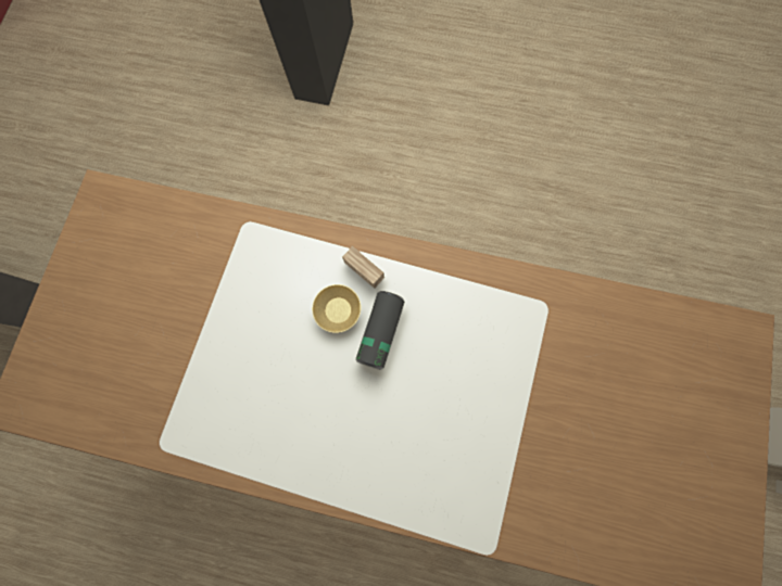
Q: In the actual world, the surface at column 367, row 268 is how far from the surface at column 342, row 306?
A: 0.088 m.
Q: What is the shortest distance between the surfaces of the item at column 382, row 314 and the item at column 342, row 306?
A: 0.018 m.
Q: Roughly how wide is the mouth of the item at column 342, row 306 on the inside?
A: 0.087 m.
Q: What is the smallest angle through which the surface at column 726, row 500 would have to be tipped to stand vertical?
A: 90°.
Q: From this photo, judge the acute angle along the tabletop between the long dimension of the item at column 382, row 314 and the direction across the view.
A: 72°.
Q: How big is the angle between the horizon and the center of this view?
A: 77°.
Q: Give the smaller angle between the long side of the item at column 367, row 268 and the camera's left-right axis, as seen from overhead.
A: 41°.
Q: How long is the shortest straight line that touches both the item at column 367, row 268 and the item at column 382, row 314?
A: 0.015 m.
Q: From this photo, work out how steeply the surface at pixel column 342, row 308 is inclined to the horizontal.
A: 0°.
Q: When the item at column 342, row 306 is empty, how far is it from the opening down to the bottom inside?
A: 0.023 m.
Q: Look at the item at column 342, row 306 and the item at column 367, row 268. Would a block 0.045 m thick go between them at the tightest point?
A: No.
